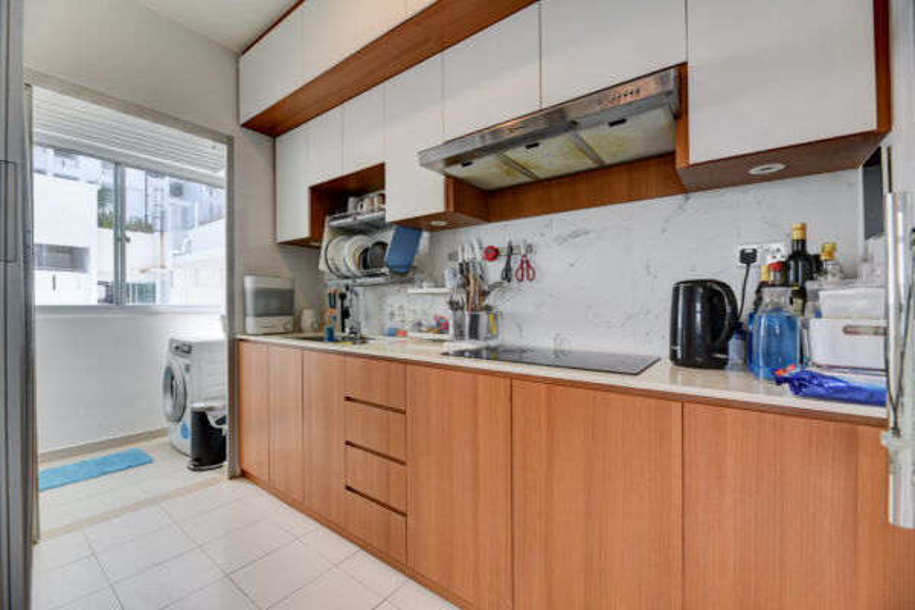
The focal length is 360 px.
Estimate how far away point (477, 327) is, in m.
1.795
